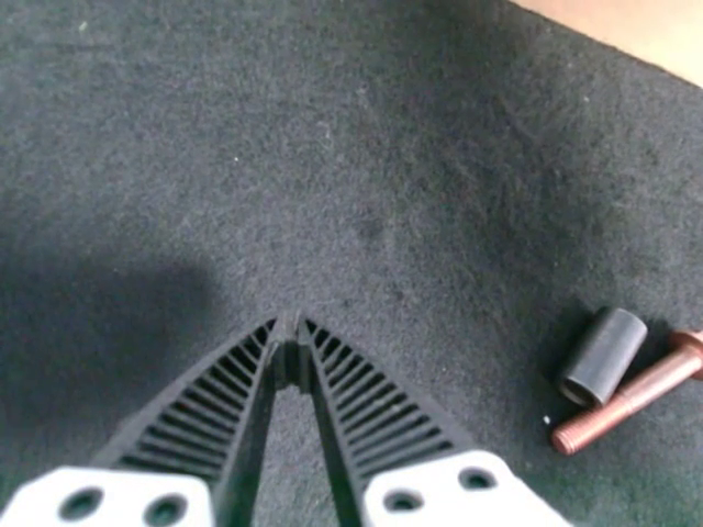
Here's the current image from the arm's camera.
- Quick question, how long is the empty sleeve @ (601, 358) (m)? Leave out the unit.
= 0.036
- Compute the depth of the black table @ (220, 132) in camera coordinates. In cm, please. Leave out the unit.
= 15.7
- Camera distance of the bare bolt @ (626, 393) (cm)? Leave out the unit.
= 16.8
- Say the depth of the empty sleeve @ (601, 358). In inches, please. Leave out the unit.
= 6.4
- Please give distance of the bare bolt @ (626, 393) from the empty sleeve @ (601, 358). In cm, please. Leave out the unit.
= 1.8
